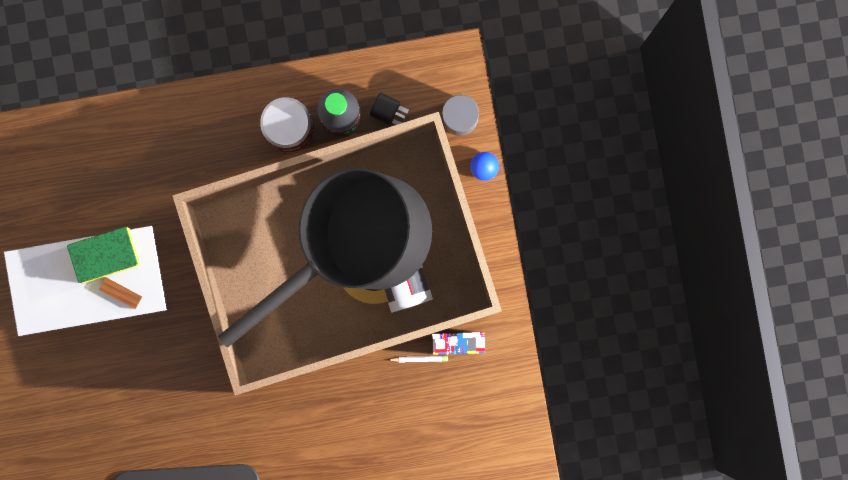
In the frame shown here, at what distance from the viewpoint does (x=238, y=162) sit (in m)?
3.780

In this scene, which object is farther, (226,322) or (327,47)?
(327,47)

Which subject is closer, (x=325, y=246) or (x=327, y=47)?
(x=325, y=246)

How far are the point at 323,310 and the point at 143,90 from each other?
427mm

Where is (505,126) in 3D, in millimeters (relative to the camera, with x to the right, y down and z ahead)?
(150, -208, 4623)

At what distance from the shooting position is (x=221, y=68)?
15.185 ft

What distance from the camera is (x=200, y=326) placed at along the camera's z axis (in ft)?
12.374

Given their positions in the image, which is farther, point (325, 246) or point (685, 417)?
point (685, 417)

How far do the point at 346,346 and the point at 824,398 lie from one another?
1198 mm

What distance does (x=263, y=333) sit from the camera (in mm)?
3768

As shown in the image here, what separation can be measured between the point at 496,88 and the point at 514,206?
0.219m

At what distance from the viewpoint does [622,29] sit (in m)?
4.629

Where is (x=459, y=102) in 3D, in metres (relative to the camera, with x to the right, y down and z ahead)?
(0.052, -0.202, 3.702)

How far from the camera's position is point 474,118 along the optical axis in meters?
3.702

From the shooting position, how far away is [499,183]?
3778mm

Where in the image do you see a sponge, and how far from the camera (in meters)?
[103,255], 3.580 meters

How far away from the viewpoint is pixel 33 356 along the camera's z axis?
3.771 meters

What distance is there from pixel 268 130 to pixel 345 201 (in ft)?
0.505

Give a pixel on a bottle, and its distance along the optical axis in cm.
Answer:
(339, 113), 355.1 cm
